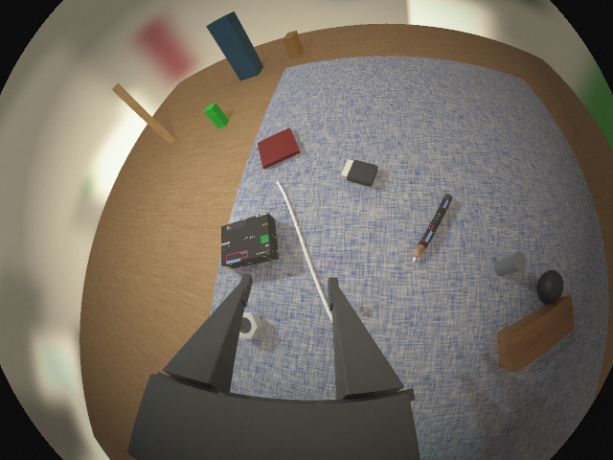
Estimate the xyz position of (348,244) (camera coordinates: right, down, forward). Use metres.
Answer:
(0.050, 0.018, 0.244)

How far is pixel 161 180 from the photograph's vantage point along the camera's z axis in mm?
2043

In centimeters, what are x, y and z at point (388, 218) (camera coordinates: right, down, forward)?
(10.0, -1.3, 24.0)

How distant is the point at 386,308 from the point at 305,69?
21.91 inches

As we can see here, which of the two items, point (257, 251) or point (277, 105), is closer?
point (257, 251)

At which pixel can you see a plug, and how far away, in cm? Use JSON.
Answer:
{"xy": [359, 172], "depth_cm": 26.2}

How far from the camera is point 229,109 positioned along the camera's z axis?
2.129m

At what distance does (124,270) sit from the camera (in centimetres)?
174.7

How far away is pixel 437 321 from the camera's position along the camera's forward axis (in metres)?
0.182

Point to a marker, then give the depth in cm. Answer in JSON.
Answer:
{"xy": [433, 225], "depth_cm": 21.0}

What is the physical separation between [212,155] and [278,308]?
6.660 feet

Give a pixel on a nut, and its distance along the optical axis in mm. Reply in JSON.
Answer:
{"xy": [256, 326], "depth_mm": 222}

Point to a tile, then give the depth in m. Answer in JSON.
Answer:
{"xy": [278, 148], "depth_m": 0.326}

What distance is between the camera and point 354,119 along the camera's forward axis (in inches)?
12.35

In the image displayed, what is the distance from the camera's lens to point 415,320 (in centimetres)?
19.1

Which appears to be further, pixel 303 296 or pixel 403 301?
pixel 303 296

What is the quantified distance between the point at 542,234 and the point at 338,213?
1.038 ft

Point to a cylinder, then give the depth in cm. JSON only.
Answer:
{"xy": [510, 264], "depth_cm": 14.4}

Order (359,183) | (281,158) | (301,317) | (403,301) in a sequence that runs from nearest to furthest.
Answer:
(403,301) < (301,317) < (359,183) < (281,158)

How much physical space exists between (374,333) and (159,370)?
200.1cm

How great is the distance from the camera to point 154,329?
134.4 cm

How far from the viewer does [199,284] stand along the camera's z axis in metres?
1.357

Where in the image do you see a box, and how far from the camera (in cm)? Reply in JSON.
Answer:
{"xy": [249, 241], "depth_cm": 25.5}
